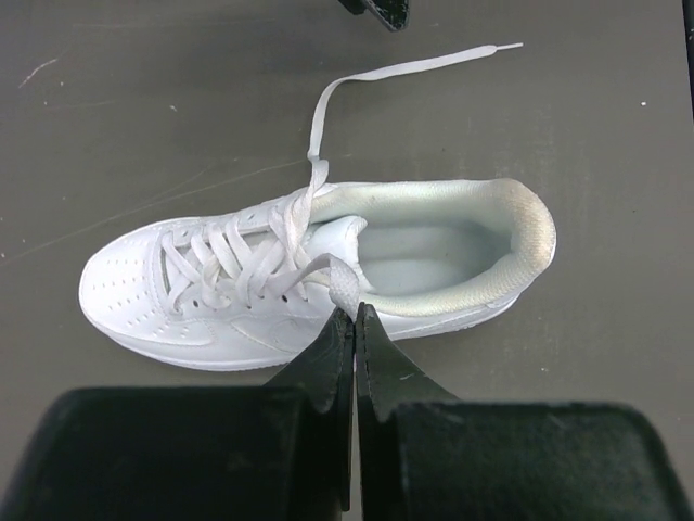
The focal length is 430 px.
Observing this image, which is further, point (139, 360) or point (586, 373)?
point (139, 360)

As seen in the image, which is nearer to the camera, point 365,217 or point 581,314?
point 365,217

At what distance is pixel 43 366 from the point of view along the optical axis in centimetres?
31.5

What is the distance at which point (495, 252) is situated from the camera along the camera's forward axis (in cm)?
22.0

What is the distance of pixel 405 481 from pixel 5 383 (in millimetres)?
398

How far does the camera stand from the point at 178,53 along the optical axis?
0.340 meters

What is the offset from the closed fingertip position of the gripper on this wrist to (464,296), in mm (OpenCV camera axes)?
(51, -3, 46)

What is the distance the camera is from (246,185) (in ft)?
1.033

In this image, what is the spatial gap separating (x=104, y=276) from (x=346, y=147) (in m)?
0.182

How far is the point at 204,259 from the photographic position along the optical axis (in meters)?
0.219

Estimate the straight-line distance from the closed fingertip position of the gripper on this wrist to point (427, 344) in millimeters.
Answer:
145

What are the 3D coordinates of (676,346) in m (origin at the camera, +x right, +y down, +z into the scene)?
(0.201, 0.053, 0.260)

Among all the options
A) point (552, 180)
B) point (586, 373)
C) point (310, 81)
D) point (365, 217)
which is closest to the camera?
point (365, 217)

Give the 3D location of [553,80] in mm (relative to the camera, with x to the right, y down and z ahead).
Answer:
(142, -127, 296)

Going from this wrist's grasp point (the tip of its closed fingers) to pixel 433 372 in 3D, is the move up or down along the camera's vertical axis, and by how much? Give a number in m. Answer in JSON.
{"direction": "down", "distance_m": 0.054}

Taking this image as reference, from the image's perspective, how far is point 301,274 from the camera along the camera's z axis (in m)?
0.178

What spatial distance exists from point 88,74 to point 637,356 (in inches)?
18.17

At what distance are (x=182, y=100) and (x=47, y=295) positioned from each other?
7.26 inches

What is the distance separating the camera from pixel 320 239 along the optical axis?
18.9cm

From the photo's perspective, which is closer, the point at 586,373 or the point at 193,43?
the point at 586,373

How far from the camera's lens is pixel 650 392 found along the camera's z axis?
258 mm

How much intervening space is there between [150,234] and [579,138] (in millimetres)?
288

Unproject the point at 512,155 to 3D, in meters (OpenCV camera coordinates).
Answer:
(0.111, -0.073, 0.292)

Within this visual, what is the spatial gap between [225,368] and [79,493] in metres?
0.262

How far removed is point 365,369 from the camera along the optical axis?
89 mm

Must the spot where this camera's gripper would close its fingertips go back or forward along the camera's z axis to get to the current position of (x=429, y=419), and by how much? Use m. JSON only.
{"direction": "back", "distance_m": 0.117}

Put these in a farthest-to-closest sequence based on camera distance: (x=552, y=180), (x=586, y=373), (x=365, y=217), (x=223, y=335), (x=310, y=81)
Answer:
(x=310, y=81)
(x=552, y=180)
(x=586, y=373)
(x=223, y=335)
(x=365, y=217)
